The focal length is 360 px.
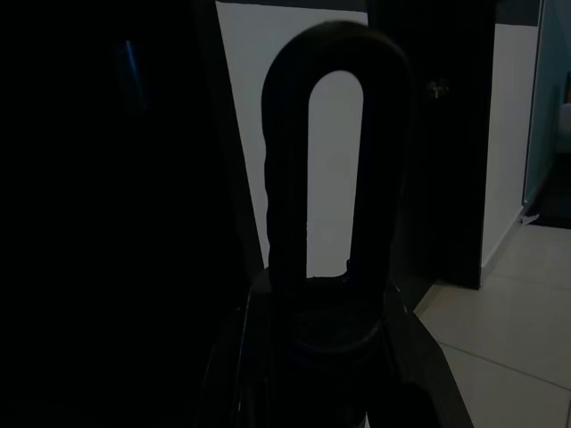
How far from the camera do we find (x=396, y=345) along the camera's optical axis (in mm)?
67

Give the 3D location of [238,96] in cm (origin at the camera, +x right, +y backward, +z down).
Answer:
(-5.6, -45.6, -13.9)

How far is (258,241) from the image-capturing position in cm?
48.9

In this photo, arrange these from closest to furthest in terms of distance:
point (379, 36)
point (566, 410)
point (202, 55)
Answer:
point (379, 36) → point (202, 55) → point (566, 410)

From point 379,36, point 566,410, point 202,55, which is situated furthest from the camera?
point 566,410

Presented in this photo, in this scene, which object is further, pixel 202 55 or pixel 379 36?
pixel 202 55

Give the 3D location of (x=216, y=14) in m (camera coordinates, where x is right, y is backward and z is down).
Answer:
(-0.079, -0.428, -0.228)

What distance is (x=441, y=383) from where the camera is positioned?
0.202 ft

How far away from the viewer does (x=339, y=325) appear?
0.070 metres

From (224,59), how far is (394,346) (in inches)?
17.13

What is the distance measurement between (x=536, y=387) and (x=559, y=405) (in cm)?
5.5

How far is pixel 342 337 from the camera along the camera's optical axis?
68 mm

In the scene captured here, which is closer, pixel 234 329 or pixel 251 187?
pixel 234 329

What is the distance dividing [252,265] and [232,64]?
25.8 centimetres

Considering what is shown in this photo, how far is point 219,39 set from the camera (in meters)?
0.433

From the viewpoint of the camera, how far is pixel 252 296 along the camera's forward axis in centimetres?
7.7

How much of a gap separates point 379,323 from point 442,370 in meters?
0.013

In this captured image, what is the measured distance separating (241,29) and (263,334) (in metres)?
0.461

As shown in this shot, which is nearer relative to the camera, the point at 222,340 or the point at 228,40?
the point at 222,340

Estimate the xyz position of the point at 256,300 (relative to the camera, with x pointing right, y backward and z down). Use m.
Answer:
(-0.006, -0.076, 0.020)

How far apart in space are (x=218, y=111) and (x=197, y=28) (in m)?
0.094

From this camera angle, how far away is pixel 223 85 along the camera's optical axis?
1.444 feet

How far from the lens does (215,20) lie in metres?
0.427
